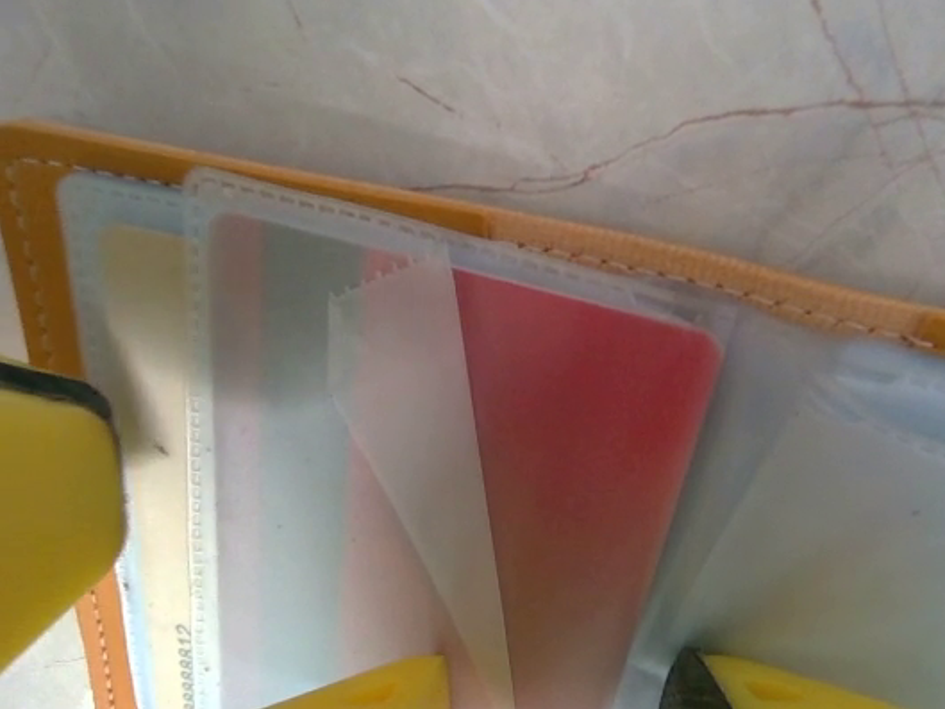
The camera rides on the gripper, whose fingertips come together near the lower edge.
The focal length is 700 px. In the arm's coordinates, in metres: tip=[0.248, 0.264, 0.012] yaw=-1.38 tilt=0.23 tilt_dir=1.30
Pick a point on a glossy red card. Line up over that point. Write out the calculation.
Glossy red card: at (579, 443)
Spot straight below the gripper: (572, 690)
Offset right in the picture ≈ 0.002 m
Offset up in the picture ≈ 0.037 m
Picture right, in the arm's axes = (cos(yaw), sin(yaw)) = (cos(-1.38), sin(-1.38)) = (0.190, -0.982)
Picture up, in the arm's axes = (-sin(yaw), cos(yaw)) = (0.982, 0.190)
Move = offset right × picture right + offset up × picture up = 0.002 × (0.190, -0.982) + 0.037 × (0.982, 0.190) = (0.037, 0.005) m
Goal = tip + move = (0.248, 0.264) + (0.037, 0.005) = (0.285, 0.269) m
Length of the move = √(0.037² + 0.005²) = 0.037 m
Lined up already (within 0.02 m)? 0.037 ≥ 0.02, so no
